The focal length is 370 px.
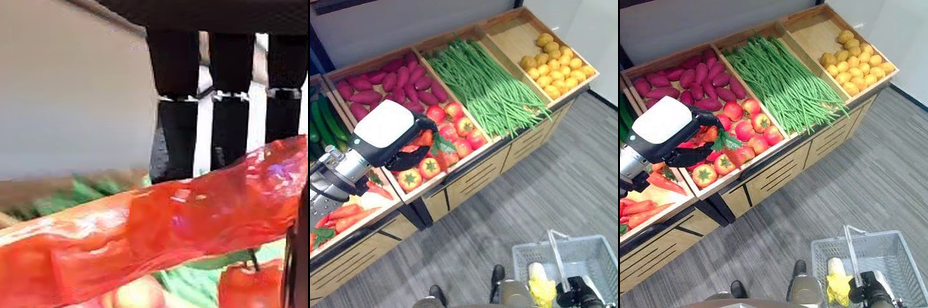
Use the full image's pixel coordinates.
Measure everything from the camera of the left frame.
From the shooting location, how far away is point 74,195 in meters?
0.686

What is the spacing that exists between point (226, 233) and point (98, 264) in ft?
0.139

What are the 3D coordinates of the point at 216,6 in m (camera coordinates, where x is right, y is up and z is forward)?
(0.013, 0.031, 0.077)

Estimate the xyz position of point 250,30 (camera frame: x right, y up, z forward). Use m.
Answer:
(0.023, 0.031, 0.087)

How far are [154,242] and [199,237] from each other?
1.5 centimetres

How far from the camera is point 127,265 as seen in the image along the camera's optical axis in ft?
0.418

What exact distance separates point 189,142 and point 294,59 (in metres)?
0.052

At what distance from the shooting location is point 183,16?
84 mm

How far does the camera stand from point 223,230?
0.124m

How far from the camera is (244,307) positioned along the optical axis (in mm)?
167

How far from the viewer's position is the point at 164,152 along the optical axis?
0.145 m

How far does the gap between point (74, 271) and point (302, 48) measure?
10.5cm

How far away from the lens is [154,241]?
0.427 ft

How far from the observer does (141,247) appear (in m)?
0.131

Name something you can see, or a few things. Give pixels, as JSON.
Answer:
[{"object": "carrot", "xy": [89, 244]}]
